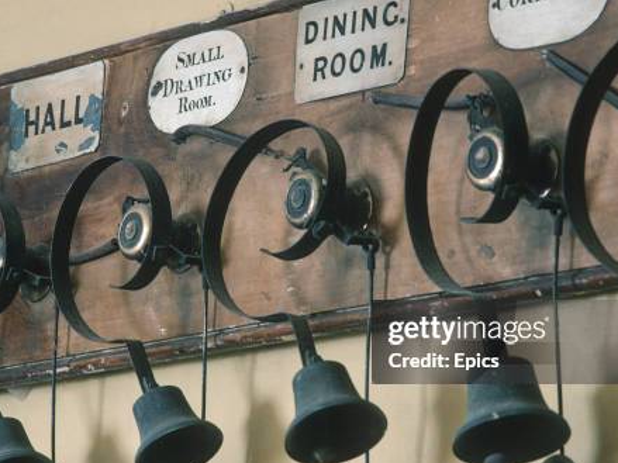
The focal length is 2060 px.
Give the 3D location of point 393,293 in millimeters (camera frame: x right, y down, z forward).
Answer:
(101, 74, 2448)

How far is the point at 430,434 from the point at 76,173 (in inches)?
27.6

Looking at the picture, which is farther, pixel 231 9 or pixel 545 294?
pixel 231 9

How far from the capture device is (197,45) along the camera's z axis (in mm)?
2741

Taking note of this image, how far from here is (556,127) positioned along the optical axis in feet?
7.74

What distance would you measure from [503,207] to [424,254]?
0.34 feet

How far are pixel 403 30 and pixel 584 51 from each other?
27cm

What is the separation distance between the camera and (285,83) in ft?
8.67

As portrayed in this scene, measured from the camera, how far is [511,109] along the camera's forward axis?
2.27 metres

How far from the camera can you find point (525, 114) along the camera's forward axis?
94.4 inches

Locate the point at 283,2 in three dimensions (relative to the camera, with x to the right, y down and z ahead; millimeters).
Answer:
(-33, -298, 2672)

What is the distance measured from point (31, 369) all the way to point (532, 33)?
830 millimetres

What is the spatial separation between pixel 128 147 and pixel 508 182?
69 cm

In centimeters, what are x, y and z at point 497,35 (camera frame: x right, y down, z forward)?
(23, -23, 246)

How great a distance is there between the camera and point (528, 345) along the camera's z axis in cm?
234

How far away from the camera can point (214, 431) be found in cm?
244

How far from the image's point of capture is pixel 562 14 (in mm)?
2402

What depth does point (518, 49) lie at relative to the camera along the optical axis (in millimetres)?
2433

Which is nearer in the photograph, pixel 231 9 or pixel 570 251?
pixel 570 251

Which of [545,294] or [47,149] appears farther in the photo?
[47,149]
